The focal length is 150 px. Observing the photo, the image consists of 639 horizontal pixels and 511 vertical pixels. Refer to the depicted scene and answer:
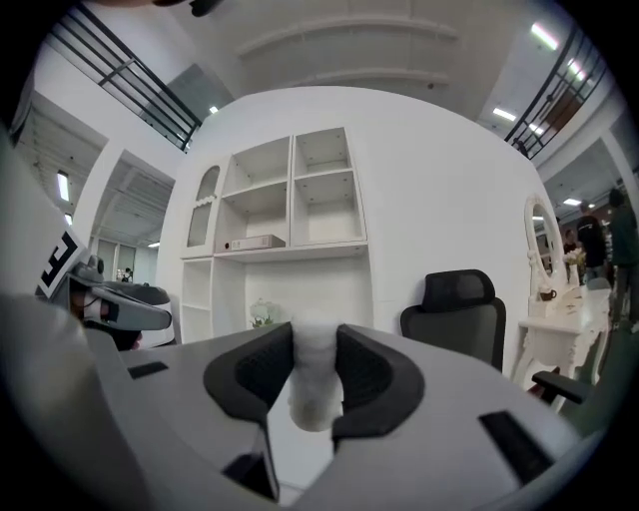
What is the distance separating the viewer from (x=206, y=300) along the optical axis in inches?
32.32

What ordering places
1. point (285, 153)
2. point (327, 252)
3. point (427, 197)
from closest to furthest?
point (327, 252) → point (427, 197) → point (285, 153)

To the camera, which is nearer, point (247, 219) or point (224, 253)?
point (224, 253)

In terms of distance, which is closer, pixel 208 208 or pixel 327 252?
pixel 327 252

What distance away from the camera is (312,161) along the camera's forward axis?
0.881 metres

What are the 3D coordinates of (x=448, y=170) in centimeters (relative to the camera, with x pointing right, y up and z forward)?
(82.3, 51.1, 70.7)

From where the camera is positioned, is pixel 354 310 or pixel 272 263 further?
pixel 272 263

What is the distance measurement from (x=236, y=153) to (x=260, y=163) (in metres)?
0.166

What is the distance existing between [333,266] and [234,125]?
183.7 centimetres

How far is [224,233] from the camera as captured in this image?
2.380 feet

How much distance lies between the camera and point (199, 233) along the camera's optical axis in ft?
2.293

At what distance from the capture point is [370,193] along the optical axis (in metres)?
0.780

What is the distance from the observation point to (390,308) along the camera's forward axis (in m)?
0.653

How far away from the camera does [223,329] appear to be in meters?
0.636

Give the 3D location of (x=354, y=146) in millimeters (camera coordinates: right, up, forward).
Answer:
(239, 689, 860)

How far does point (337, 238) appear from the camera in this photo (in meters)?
0.786

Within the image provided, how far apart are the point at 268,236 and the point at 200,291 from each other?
2.133 ft

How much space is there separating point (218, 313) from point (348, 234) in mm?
776

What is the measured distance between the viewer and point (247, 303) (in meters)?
0.832

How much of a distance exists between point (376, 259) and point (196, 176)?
177.5 cm

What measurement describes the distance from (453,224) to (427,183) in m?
0.277

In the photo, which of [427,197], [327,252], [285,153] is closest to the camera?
[327,252]

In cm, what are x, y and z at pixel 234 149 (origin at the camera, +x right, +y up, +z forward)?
(-76.3, 92.0, 110.5)
